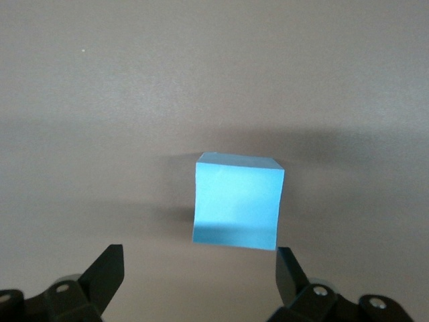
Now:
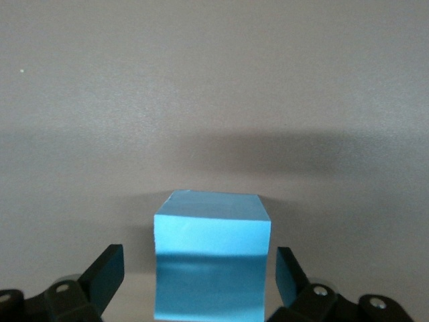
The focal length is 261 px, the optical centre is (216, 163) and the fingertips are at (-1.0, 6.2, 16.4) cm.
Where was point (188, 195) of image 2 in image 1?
[217, 155]
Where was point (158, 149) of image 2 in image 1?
[192, 118]
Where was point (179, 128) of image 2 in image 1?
[210, 101]
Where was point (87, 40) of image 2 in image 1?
[136, 26]
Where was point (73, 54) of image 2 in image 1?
[125, 37]
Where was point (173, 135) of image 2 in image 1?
[204, 106]
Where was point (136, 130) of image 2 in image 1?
[174, 102]
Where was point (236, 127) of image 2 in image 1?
[256, 101]
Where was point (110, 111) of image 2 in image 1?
[154, 86]
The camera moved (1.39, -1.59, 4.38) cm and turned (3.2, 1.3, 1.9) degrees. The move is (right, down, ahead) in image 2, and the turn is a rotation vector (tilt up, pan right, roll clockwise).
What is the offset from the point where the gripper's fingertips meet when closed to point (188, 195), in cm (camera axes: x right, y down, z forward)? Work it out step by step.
Match in image 1: (217, 155)
Lens distortion: small
With the camera's turn undone = (217, 155) rotated by (-3.2, -1.3, -1.9) degrees = (211, 170)
Shift in y = 170 - 195 = -25 px
Pixels from centre = 170 - 163 = 7 px
Depth = (focal length · move down - pixels from centre · move ahead) / shift = (261 · (-1.59) - 7 · 4.38) / (-25) = (-414.99 - 30.66) / (-25) = -445.65 / (-25) = 17.8 cm
Right of the camera = (x - centre x) · depth / focal length = (188 - 216) · 17.8 / 261 = -1.9 cm
Down from the camera = (y - centre y) · depth / focal length = (195 - 163) · 17.8 / 261 = 2.2 cm
Offset = (right, down, depth) - fingertips = (-1.9, 2.2, 17.8) - (-1.0, 6.2, 16.4) = (-0.9, -4.0, 1.4) cm
Between the fingers? no
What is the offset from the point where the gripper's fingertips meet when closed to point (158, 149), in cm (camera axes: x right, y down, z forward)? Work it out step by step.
Match in image 1: (192, 118)
Lens distortion: small
With the camera's turn undone = (192, 118) rotated by (-3.2, -1.3, -1.9) degrees = (185, 134)
Shift in x = 185 - 158 = 27 px
Pixels from centre = 185 - 216 = -31 px
Depth = (focal length · move right - pixels from centre · move ahead) / shift = (261 · 1.39 - (-31) · 4.38) / 27 = (362.79 - (-135.78)) / 27 = 498.57 / 27 = 18.5 cm
Right of the camera = (x - centre x) · depth / focal length = (158 - 216) · 18.5 / 261 = -4.1 cm
Down from the camera = (y - centre y) · depth / focal length = (149 - 163) · 18.5 / 261 = -1.0 cm
Offset = (right, down, depth) - fingertips = (-4.1, -1.0, 18.5) - (-1.0, 6.2, 16.4) = (-3.1, -7.2, 2.1) cm
Between the fingers? no
